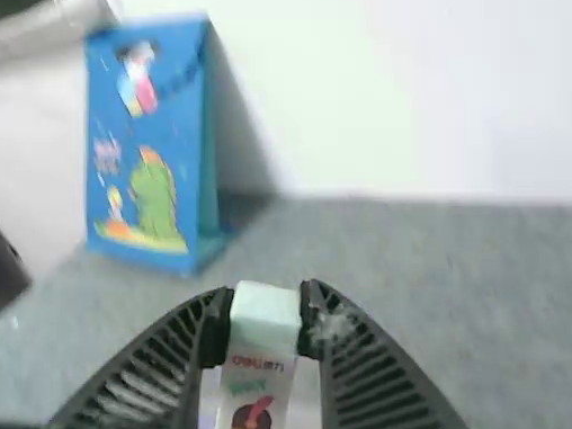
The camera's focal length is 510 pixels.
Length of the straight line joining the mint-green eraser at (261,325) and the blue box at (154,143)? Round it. 48 cm.
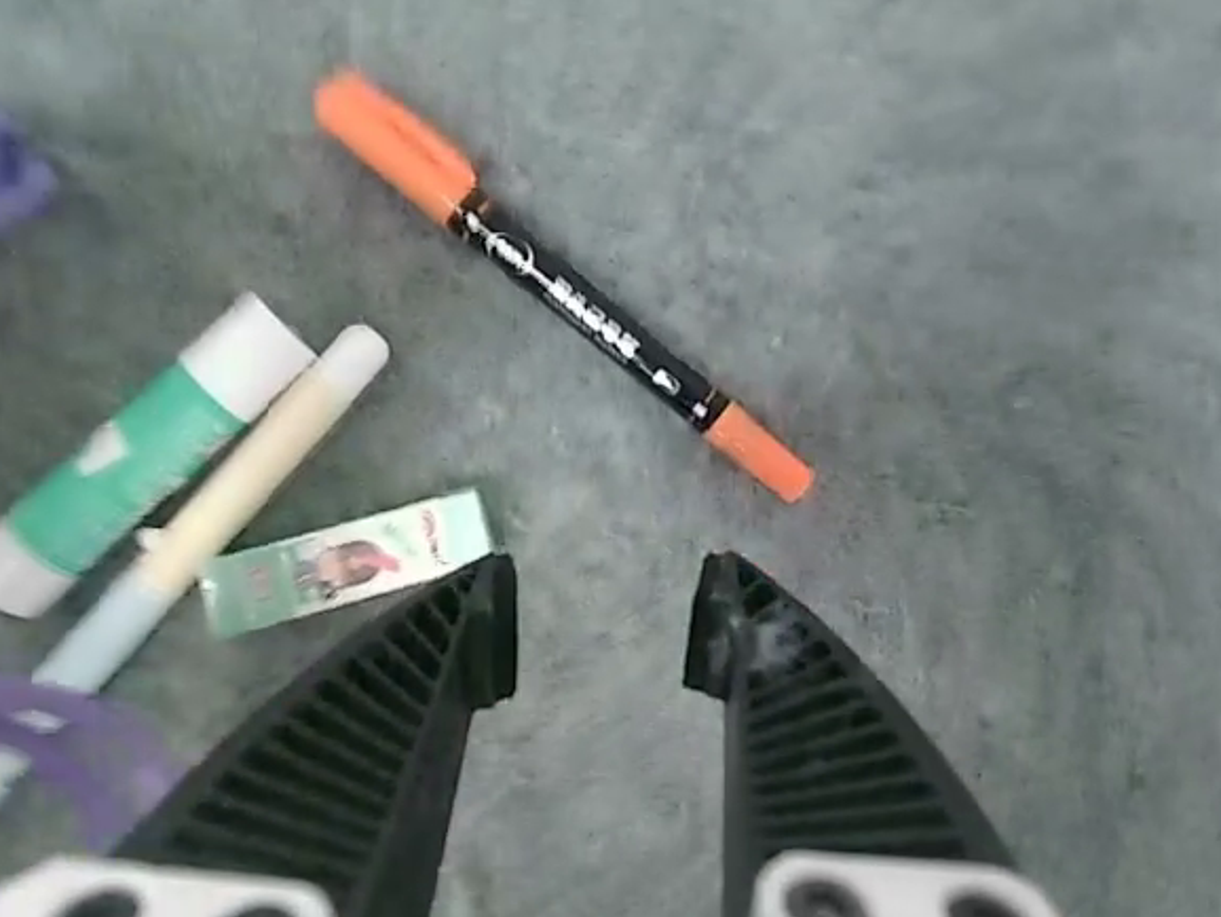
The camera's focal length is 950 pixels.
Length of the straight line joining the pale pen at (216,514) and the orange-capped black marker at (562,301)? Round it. 9 cm.
